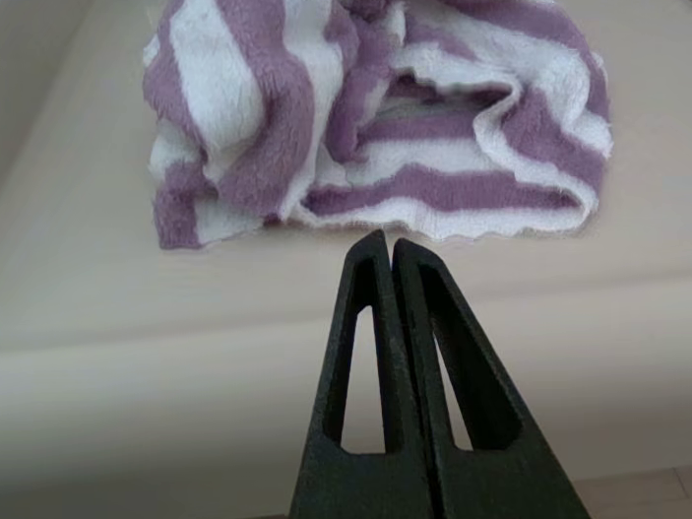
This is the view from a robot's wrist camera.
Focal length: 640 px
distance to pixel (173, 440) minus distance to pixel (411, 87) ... -3.8 inches.
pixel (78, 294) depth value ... 9.2 inches.
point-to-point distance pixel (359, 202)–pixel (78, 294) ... 4.4 inches.
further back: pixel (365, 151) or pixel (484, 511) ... Pixel (365, 151).
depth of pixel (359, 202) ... 9.9 inches.
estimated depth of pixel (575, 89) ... 10.8 inches.
